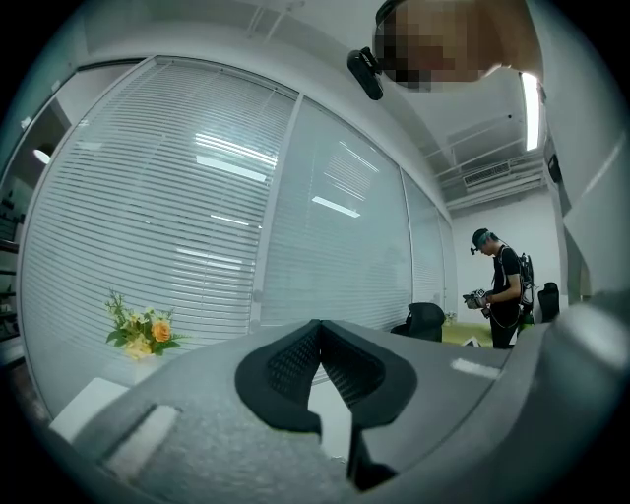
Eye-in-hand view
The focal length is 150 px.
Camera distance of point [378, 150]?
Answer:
Roughly 107.0 cm.
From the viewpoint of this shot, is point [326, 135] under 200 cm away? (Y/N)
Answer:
Y.
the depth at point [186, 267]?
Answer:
Roughly 36.8 cm.
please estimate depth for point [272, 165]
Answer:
Roughly 56.2 cm.
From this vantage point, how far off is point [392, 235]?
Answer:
Roughly 93.0 cm.
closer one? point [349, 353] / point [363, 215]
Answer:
Point [349, 353].
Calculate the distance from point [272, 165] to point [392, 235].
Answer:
Roughly 82.5 cm.
